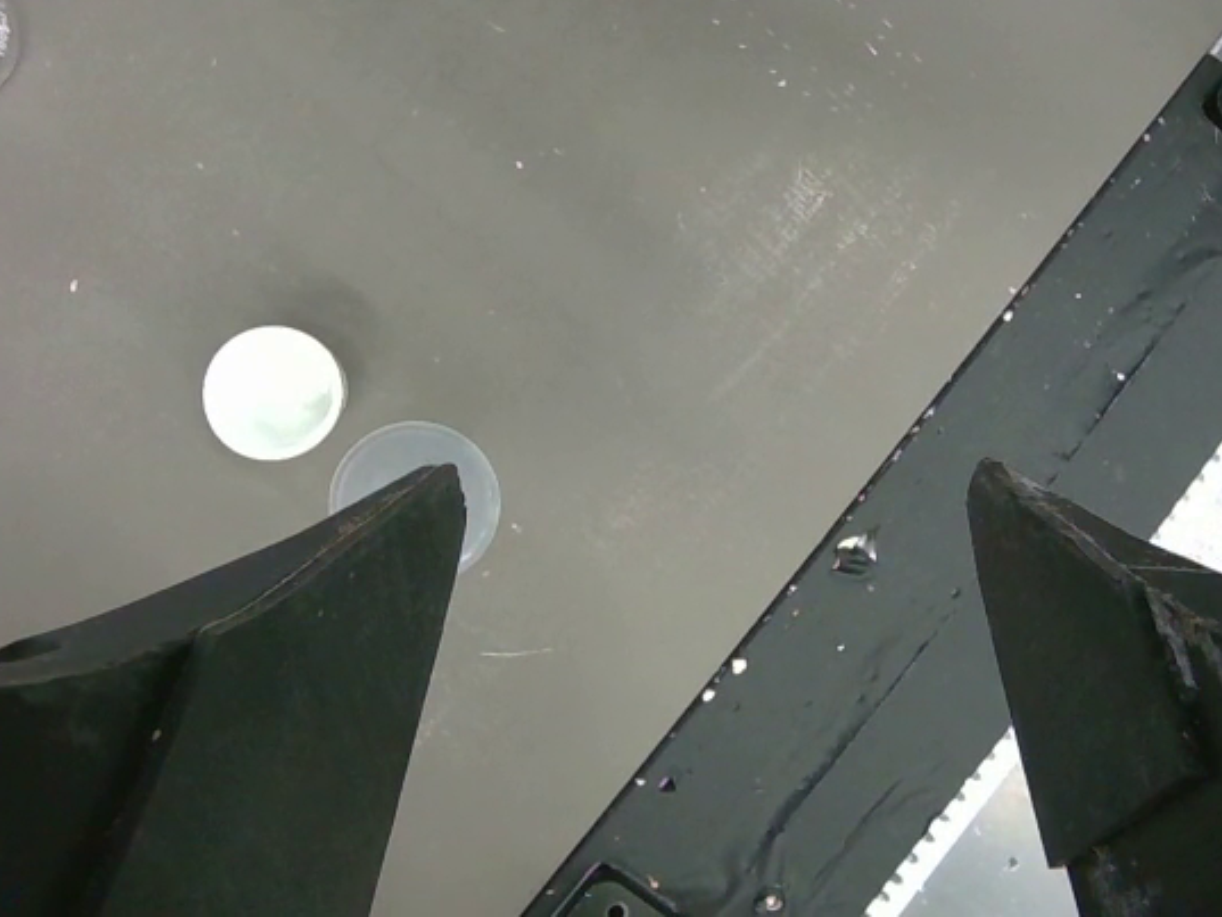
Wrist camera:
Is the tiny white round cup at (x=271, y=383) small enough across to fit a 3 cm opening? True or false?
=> false
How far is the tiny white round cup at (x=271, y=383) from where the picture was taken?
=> Its depth is about 30.6 cm.
